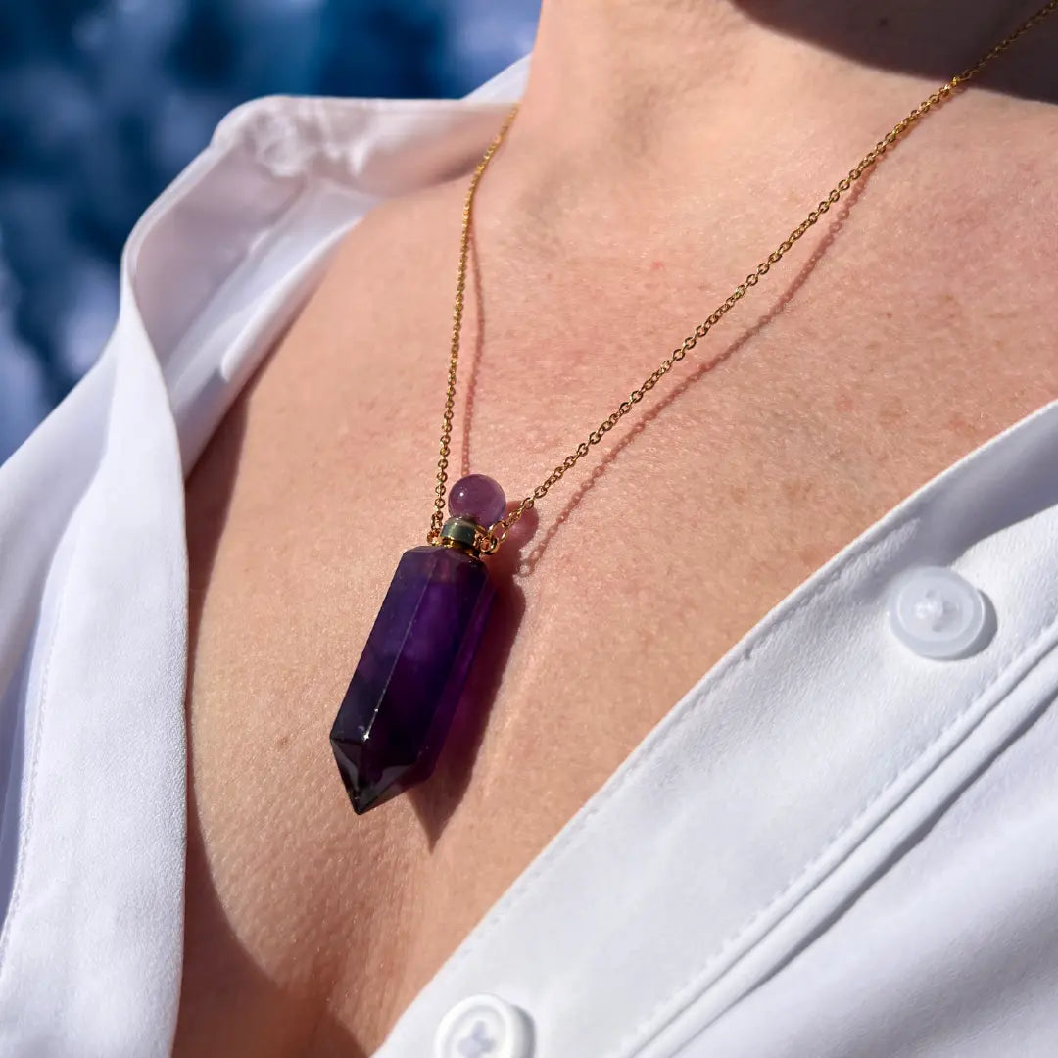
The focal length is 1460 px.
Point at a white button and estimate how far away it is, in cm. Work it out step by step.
Pixel: (937, 612)
Edges: (893, 583), (983, 645)
Apparent span = √((983 − 893)² + (645 − 583)²) = 109 px
Actual span ≈ 1.2 cm
Distance = focal length × actual span / apparent span = 1460 × 1.2 / 109 = 16.1 cm
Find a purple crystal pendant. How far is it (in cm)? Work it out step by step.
Pixel: (419, 655)
Edges: (359, 814), (486, 477)
Apparent span = √((486 − 359)² + (814 − 477)²) = 360 px
Actual span ≈ 4.3 cm
Distance = focal length × actual span / apparent span = 1460 × 4.3 / 360 = 17.4 cm
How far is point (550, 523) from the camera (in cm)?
18.9
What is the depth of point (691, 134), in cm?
23.0
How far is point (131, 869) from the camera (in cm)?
17.2
